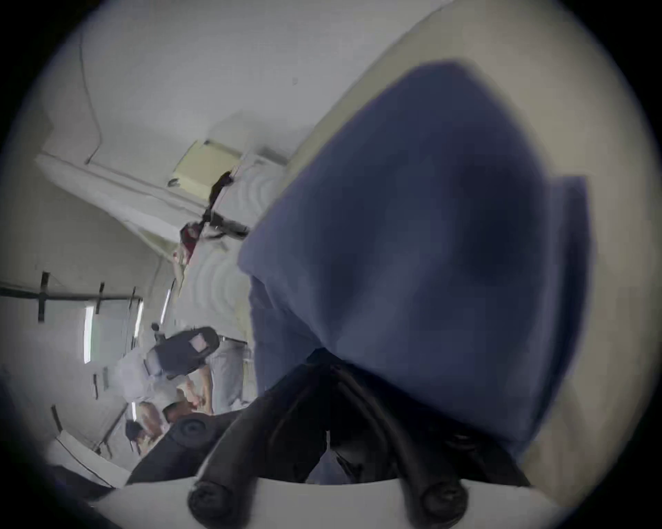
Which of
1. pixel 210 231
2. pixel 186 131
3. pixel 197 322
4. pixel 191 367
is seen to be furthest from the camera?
pixel 186 131

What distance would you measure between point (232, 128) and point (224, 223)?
75.7 centimetres

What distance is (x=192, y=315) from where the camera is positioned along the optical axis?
0.86 m

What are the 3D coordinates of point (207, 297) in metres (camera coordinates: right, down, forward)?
(-0.673, 0.174, 0.923)

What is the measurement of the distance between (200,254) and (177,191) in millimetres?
1282

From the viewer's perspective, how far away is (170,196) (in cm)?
151.1

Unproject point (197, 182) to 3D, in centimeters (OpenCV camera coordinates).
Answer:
(-97.0, -59.9, 112.3)

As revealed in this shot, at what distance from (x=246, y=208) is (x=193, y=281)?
53.9 centimetres

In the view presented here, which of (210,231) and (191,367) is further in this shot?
(210,231)

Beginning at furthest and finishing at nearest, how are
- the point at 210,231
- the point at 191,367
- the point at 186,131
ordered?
1. the point at 186,131
2. the point at 210,231
3. the point at 191,367

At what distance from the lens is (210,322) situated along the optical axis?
91.0 centimetres

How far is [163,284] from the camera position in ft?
11.12

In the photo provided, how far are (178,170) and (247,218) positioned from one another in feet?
2.43

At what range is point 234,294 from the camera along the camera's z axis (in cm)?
100.8

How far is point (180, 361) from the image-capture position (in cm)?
16.6

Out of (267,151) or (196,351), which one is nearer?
(196,351)

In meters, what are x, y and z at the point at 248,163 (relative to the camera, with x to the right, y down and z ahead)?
(-0.568, -0.699, 1.150)

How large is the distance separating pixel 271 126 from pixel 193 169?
66.1 cm

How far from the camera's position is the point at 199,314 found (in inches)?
34.73

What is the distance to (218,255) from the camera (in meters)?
0.99

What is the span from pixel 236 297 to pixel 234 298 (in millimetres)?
15

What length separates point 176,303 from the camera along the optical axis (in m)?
0.82

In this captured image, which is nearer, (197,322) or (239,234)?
(197,322)
